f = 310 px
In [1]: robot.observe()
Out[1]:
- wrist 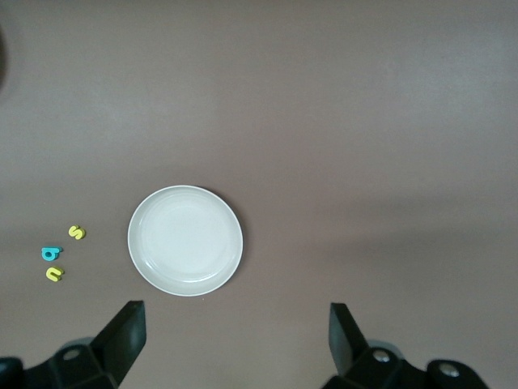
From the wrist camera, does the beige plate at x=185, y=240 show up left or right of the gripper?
left
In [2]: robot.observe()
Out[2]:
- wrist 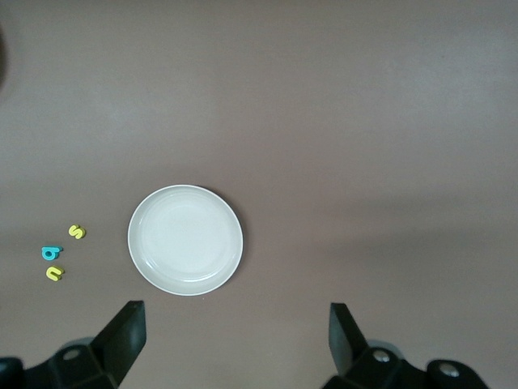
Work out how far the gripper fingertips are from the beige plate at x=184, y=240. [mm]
413
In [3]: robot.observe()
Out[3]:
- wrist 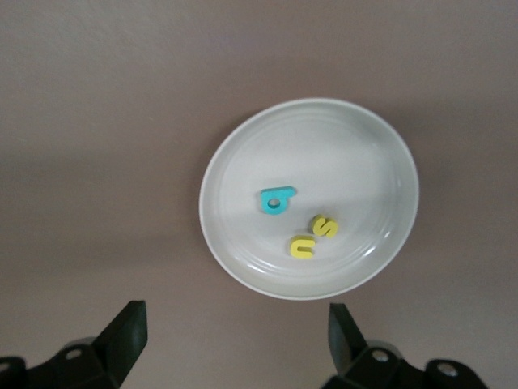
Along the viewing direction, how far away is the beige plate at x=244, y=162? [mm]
285
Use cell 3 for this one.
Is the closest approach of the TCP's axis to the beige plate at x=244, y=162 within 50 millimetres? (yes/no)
No
